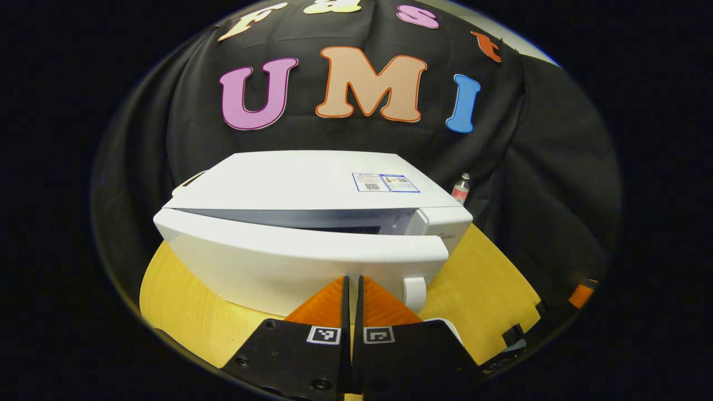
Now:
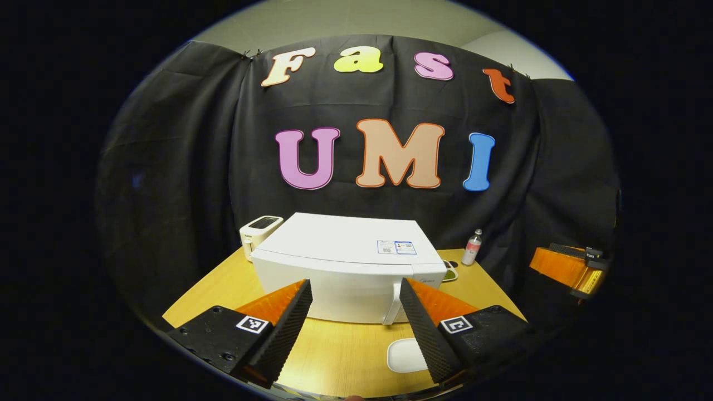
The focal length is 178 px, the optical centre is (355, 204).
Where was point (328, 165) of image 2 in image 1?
[281, 97]
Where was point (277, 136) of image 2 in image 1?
[222, 78]
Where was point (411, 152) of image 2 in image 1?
[387, 81]
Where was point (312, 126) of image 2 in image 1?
[264, 60]
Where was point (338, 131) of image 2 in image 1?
[297, 60]
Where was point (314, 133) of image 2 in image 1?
[266, 66]
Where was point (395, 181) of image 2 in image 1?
[366, 111]
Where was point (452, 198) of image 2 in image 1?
[433, 137]
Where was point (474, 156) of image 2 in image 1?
[459, 96]
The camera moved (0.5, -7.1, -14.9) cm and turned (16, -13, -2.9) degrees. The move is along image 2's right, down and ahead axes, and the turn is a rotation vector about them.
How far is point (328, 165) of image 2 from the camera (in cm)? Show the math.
In image 1: (281, 97)
Lens distortion: too large to triangulate
Estimated depth: about 72.0 cm
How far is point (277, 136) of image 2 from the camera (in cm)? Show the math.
In image 1: (222, 78)
Lens distortion: too large to triangulate
Estimated depth: about 71.1 cm
